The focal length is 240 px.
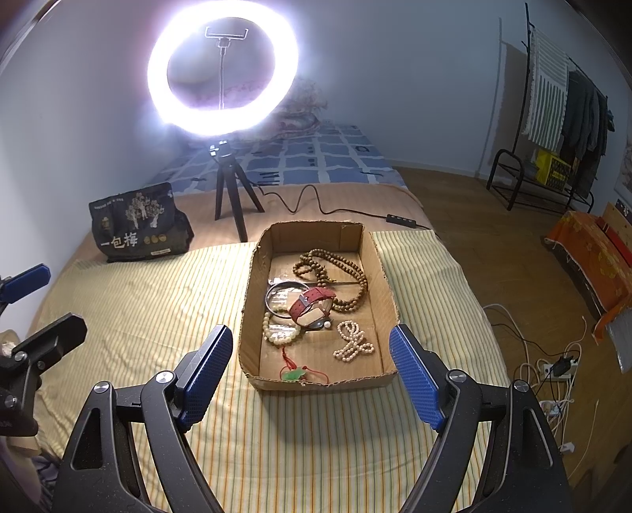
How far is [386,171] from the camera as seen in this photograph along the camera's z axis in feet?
2.568

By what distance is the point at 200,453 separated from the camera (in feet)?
0.637

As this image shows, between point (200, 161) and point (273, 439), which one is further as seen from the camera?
point (200, 161)

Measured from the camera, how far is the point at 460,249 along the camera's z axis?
0.979 m

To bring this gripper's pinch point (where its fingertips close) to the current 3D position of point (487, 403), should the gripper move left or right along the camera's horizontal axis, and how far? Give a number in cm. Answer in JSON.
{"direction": "right", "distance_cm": 6.0}

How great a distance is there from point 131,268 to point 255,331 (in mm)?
343

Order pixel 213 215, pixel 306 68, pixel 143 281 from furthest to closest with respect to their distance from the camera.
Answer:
pixel 306 68
pixel 213 215
pixel 143 281

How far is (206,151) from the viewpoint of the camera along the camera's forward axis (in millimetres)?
1033

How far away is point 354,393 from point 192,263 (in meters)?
0.359

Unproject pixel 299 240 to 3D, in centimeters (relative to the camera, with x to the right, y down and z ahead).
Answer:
(-2.0, -3.8, 42.2)

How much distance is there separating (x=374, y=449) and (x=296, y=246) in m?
0.340

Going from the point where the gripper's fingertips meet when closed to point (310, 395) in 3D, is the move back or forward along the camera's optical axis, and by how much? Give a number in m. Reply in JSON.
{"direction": "forward", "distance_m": 0.128}

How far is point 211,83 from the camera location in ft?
1.016

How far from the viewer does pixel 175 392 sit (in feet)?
0.210

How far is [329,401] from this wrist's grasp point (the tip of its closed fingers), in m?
0.177

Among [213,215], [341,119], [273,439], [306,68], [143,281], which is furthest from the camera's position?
[341,119]

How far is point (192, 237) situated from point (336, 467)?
49.6 cm

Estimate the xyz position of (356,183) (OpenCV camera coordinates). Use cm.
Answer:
(13.1, -22.9, 67.2)

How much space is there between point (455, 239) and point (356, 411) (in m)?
1.066

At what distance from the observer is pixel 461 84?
1.164m

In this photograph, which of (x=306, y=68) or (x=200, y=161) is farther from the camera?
(x=306, y=68)

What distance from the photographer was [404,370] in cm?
9.3

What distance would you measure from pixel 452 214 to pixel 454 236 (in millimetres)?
233

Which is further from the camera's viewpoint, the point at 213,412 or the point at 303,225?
the point at 303,225

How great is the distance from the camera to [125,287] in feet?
1.245

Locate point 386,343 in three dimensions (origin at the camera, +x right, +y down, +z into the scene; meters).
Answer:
(0.094, 0.101, 0.281)

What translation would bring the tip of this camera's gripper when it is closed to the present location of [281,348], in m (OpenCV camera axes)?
(-0.039, 0.074, 0.169)
